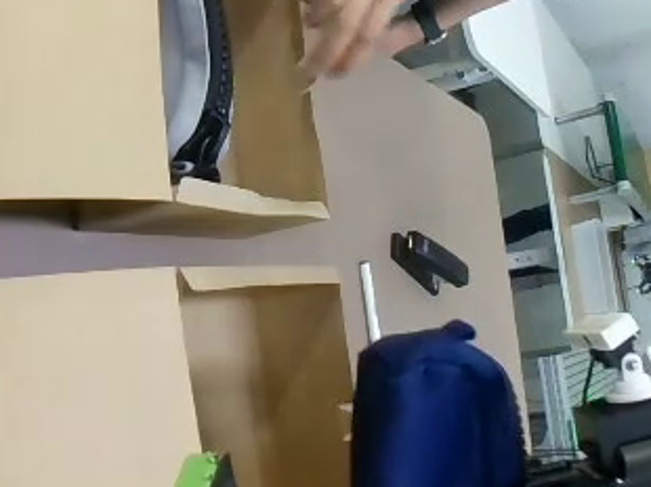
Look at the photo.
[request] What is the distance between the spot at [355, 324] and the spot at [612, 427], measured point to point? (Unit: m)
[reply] 0.345 m
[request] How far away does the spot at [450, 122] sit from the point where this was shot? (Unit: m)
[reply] 1.113 m
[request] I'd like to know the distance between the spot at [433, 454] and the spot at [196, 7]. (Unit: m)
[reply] 0.316 m
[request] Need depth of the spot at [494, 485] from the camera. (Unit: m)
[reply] 0.460 m
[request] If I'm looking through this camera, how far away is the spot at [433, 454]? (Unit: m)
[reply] 0.453 m
